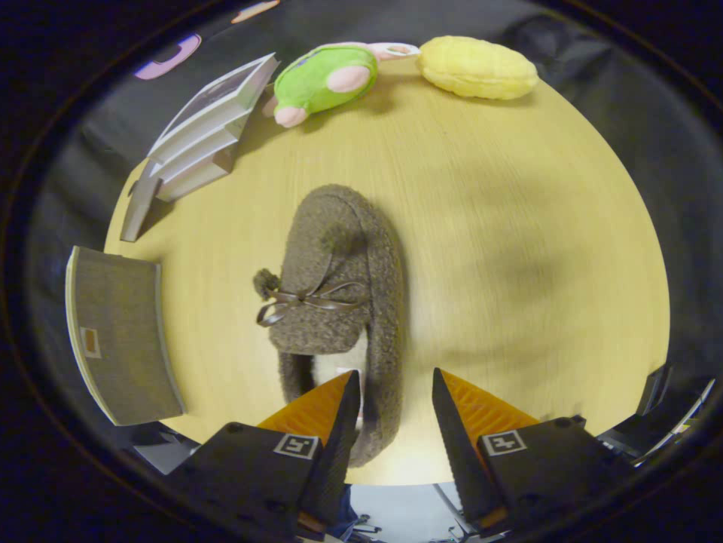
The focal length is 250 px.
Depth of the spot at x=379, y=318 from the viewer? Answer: roughly 5.9 in
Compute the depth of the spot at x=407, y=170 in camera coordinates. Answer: roughly 9.2 in
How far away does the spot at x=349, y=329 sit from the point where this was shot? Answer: roughly 5.5 in
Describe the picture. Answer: A gripper with two jaws reaches toward a fuzzy brown slipper on a light wooden table, with plush toys and boxy items around the edges.
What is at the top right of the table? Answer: It is a yellow, plush-looking object with a long rounded shape.
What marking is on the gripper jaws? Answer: Each jaw has a small black and white square marker on it.
